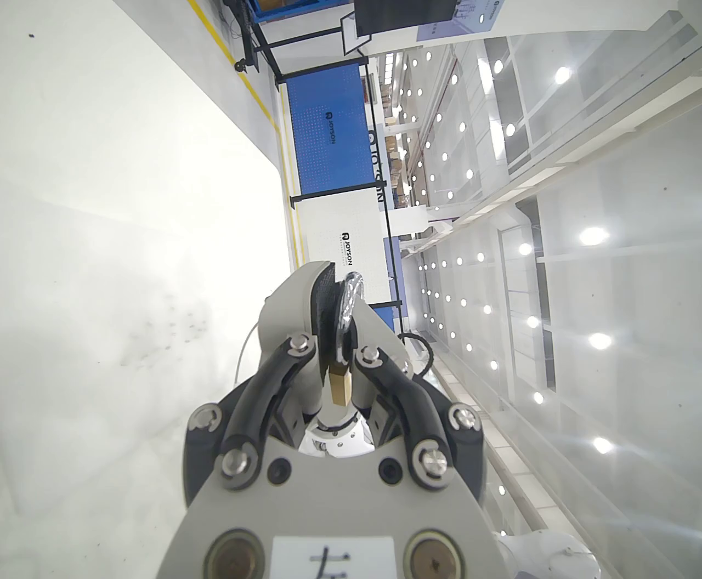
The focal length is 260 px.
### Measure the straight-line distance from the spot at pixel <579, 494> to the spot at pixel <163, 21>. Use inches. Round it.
259 in

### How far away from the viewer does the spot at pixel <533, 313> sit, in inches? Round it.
165 in

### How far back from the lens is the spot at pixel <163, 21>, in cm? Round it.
113 cm

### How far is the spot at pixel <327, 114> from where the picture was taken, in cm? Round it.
290 cm

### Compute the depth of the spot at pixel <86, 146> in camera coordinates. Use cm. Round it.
20 cm

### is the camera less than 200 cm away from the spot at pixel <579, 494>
no

